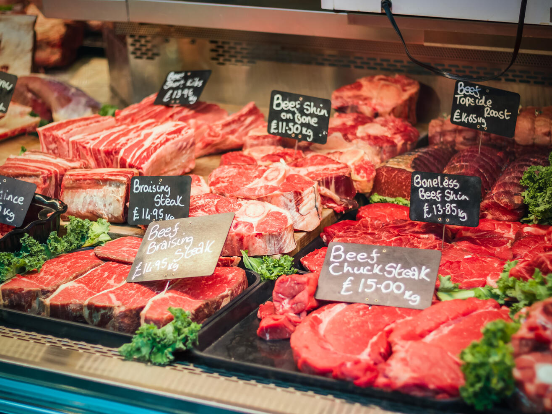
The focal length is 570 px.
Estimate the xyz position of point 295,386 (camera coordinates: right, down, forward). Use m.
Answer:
(0.07, 0.66, 2.09)

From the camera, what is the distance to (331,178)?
345 centimetres

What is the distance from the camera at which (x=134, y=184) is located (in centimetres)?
306

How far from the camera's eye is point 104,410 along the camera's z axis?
214 centimetres

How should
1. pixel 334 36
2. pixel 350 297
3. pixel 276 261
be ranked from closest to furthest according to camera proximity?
pixel 350 297 → pixel 276 261 → pixel 334 36

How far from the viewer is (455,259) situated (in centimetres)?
277

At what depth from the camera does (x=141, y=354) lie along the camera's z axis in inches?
87.3

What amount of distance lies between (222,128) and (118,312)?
219 centimetres

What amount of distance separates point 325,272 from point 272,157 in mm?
1484

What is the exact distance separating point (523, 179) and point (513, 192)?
3.5 inches

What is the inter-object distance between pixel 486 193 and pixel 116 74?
354 centimetres

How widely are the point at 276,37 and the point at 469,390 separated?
3.55 m

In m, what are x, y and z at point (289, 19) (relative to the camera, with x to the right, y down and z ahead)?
(0.08, -1.20, 3.64)

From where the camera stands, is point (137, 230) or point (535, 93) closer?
point (137, 230)

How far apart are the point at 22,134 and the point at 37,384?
3156mm

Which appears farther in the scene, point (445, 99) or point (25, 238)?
point (445, 99)

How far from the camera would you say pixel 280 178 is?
131 inches

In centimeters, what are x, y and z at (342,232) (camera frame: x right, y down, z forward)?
(37, 14, 316)

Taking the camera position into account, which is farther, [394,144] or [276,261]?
[394,144]

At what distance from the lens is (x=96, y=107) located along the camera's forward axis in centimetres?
500

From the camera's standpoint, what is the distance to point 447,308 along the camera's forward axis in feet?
7.36

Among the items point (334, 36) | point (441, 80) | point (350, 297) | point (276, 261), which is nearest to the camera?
point (350, 297)

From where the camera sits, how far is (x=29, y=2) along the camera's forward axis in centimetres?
633
